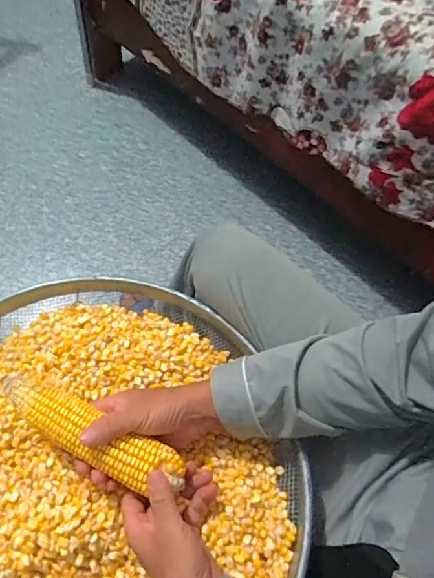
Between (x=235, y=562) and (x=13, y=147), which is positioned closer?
(x=235, y=562)

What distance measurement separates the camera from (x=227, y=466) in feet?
1.585

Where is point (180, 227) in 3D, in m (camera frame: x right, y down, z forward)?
(-0.099, -0.143, 1.112)

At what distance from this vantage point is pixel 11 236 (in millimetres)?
1050

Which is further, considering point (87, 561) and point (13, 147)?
point (13, 147)

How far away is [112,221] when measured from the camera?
1098 millimetres

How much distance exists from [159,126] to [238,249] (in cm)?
84.6

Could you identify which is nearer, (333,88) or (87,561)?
(87,561)

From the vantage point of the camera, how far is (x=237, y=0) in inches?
32.73

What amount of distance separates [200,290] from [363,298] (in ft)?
2.009

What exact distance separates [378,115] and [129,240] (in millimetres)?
576

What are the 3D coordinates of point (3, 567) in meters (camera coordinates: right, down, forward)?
(-0.219, 0.287, 0.402)

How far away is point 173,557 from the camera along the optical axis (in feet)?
1.172

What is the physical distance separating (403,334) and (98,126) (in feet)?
3.532

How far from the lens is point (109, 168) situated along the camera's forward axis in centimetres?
117.5

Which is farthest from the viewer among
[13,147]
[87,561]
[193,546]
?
[13,147]

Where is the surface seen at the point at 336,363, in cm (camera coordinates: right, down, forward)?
(10.9, 7.4, 43.1)

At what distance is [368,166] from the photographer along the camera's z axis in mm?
836

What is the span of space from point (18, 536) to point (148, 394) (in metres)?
0.200

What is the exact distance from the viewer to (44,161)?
1.160 meters

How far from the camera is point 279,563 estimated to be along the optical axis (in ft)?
1.424

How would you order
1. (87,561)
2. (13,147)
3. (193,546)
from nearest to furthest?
(193,546) → (87,561) → (13,147)

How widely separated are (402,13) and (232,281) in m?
0.509
